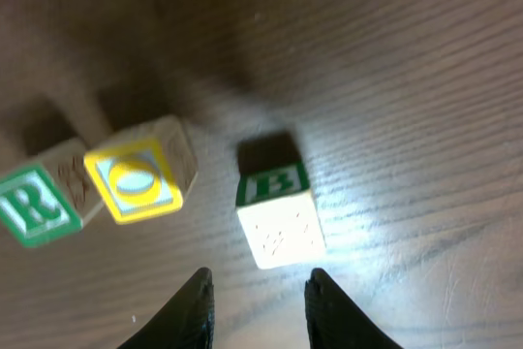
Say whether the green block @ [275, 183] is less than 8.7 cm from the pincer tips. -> yes
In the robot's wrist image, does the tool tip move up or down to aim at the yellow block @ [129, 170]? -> up
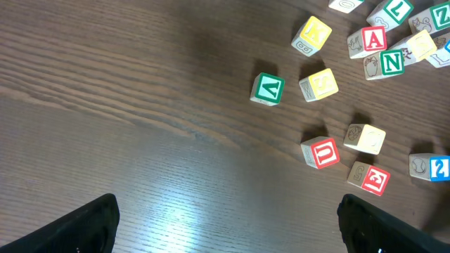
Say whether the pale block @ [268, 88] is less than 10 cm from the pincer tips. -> no
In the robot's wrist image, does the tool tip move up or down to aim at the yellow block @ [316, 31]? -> up
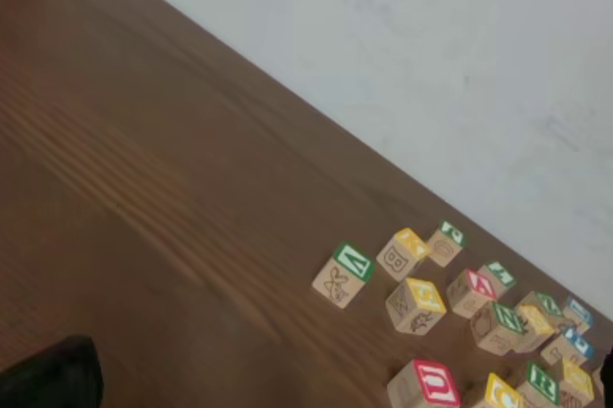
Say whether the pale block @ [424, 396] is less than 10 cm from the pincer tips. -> no
